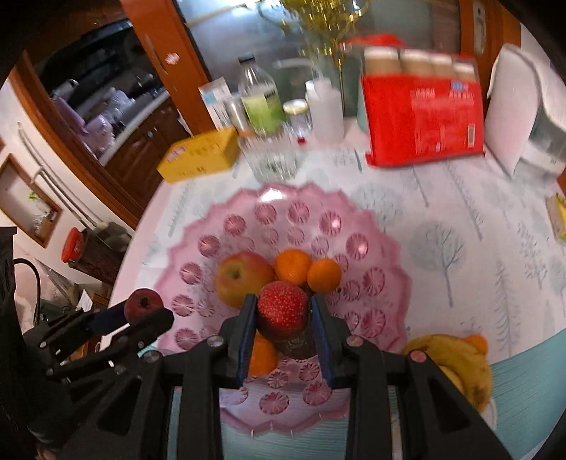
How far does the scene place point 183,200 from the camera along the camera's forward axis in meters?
0.404

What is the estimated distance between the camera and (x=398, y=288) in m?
0.172

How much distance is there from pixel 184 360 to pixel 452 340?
229mm

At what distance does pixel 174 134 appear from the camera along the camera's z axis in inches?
51.36

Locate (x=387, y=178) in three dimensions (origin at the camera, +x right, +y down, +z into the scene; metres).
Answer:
(0.171, -0.108, 0.317)

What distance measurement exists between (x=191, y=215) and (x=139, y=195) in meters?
1.022

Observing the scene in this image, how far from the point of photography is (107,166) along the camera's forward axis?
824 mm

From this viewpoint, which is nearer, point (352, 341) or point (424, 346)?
point (352, 341)

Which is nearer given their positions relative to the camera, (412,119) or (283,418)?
(283,418)

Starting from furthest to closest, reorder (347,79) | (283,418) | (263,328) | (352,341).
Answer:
(347,79)
(283,418)
(263,328)
(352,341)

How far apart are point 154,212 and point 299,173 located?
0.321 metres

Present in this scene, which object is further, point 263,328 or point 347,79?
point 347,79

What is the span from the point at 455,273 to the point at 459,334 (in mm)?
81

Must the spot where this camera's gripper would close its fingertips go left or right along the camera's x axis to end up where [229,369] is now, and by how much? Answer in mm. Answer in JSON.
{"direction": "left", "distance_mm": 21}

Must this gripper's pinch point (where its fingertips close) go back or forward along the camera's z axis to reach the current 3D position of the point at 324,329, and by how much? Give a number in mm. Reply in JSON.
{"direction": "back", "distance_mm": 42}

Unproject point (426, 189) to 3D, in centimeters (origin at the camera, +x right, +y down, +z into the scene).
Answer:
(23.3, -8.9, 29.0)

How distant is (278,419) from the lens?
0.141 metres

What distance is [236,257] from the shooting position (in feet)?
0.765

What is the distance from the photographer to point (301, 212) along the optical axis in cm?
26.5

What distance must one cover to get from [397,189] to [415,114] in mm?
127

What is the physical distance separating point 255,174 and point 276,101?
160 millimetres

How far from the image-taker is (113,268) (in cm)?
101.6

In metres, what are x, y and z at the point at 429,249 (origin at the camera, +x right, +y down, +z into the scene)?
(0.197, 0.008, 0.244)

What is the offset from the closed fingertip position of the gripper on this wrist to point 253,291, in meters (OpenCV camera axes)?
(-0.033, 0.013, 0.090)

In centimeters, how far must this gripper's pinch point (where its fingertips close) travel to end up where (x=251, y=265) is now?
10.6

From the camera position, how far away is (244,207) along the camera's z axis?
0.906ft

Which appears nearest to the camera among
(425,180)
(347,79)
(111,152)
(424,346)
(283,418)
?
(283,418)
